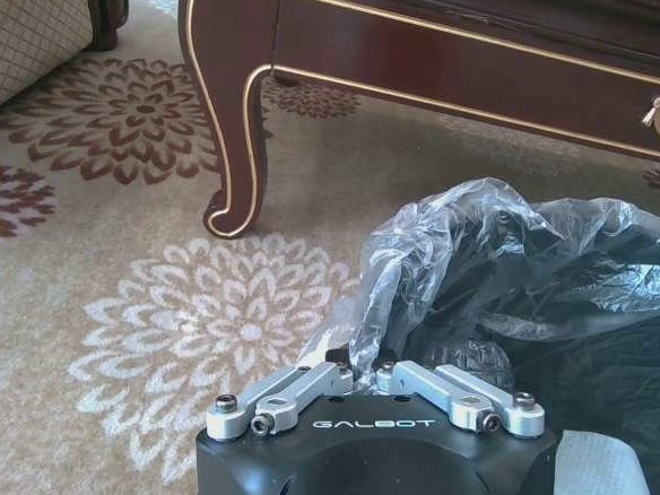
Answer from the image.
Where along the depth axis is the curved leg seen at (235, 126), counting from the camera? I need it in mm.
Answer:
634
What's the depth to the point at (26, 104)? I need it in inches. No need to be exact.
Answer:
37
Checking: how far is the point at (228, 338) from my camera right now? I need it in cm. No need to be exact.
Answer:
63
